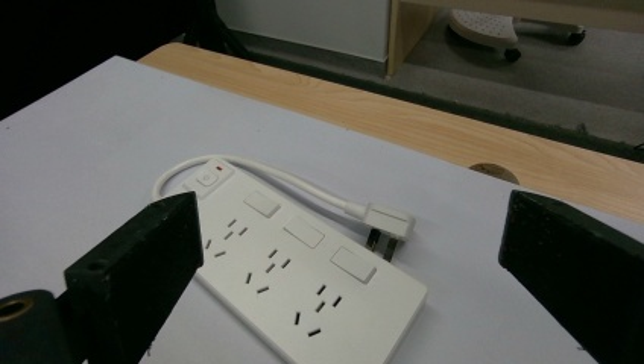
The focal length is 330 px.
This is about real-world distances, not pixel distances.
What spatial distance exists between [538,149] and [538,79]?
1.36 metres

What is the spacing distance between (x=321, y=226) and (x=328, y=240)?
0.043 ft

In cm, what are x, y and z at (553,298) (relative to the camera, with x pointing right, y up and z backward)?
(5.6, -2.8, -7.8)

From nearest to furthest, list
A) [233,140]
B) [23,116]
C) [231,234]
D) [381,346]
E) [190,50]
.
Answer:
[381,346], [231,234], [233,140], [23,116], [190,50]

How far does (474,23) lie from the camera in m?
1.58

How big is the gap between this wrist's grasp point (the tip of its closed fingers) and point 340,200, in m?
0.15

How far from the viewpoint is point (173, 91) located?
42.8cm

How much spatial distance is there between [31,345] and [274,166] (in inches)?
11.09

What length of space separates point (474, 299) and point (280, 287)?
0.13 metres

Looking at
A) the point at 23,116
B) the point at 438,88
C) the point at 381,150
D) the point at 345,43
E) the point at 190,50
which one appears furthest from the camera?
the point at 345,43

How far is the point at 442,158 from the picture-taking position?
344mm

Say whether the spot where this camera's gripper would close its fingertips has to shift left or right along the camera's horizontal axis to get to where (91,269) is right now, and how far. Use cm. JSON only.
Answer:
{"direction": "left", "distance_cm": 5.0}

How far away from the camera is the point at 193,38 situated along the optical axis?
1.30 meters

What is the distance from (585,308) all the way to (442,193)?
0.733 ft

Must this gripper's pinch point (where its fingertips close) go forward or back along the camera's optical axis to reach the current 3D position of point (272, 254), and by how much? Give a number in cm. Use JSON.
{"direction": "forward", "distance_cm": 12.2}

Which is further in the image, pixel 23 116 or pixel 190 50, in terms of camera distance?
pixel 190 50

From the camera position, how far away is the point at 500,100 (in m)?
1.35

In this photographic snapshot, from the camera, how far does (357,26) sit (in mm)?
1450

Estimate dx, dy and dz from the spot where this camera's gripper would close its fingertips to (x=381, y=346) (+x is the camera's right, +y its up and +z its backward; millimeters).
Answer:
(26, -88, -76)

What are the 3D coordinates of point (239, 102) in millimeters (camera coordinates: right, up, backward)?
(-100, 96, -400)

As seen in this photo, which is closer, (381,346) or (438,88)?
(381,346)

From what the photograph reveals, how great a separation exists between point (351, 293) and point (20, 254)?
0.29m

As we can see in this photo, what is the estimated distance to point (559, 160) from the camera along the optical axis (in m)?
0.33

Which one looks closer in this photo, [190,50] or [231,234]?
[231,234]

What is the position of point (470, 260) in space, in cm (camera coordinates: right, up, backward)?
(11.1, -5.9, -24.6)

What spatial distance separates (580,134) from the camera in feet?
3.90

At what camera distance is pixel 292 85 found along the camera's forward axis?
0.45 meters
